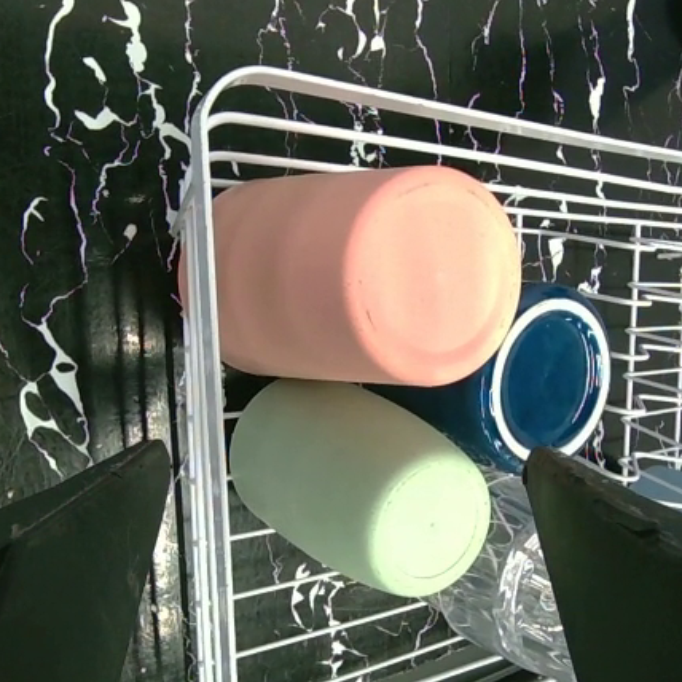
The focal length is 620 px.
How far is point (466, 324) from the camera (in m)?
0.176
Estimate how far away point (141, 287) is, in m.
0.278
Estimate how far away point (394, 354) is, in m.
0.167
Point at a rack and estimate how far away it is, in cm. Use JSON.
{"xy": [654, 230], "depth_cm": 45.8}
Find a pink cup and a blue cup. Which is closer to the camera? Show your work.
Pink cup: at (360, 274), depth: about 15.8 cm
Blue cup: at (537, 394), depth: about 26.0 cm
Comparison: 15.8 < 26.0
Answer: pink cup
